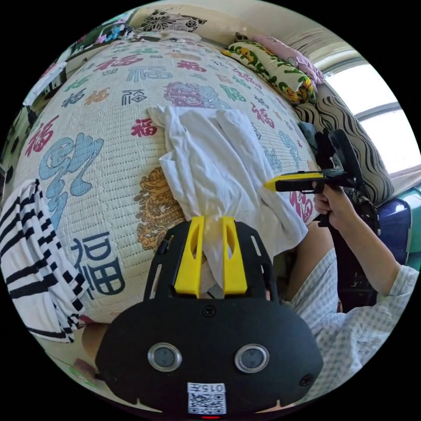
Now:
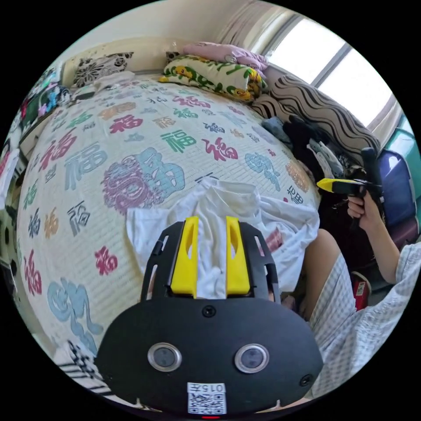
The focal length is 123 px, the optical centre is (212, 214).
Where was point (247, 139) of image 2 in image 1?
[284, 123]
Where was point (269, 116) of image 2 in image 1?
[306, 121]
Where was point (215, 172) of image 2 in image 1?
[255, 124]
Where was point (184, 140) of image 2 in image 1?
[237, 96]
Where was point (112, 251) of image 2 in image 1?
[154, 124]
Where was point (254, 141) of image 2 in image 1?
[289, 128]
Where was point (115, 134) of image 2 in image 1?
[181, 68]
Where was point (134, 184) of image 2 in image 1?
[193, 98]
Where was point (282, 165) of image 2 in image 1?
[305, 157]
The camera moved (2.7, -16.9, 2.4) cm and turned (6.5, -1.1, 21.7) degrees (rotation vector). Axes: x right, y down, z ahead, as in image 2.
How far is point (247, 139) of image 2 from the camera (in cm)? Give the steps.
Same point in image 1: (284, 123)
Lens distortion: too large to triangulate
Estimated depth: about 48.2 cm
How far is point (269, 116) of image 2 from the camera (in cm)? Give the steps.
Same point in image 1: (306, 121)
Lens distortion: too large to triangulate
Estimated depth: about 79.3 cm
